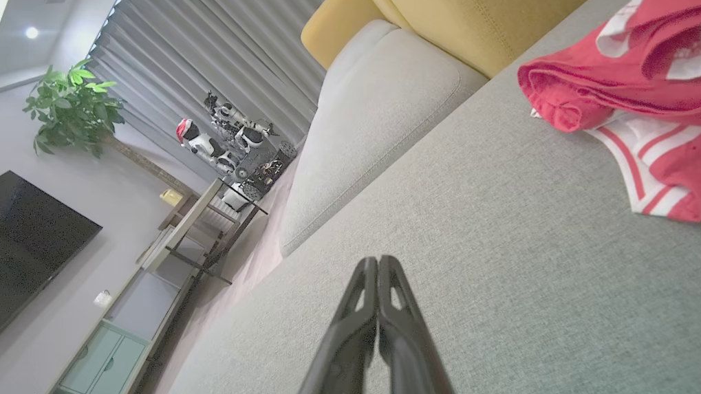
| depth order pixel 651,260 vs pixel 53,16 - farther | pixel 53,16 |
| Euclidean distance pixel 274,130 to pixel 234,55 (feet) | 2.6 |
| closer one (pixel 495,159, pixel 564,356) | pixel 564,356 |
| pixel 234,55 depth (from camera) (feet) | 12.0 |
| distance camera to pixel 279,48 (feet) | 11.9 |
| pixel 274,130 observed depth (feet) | 12.6 |
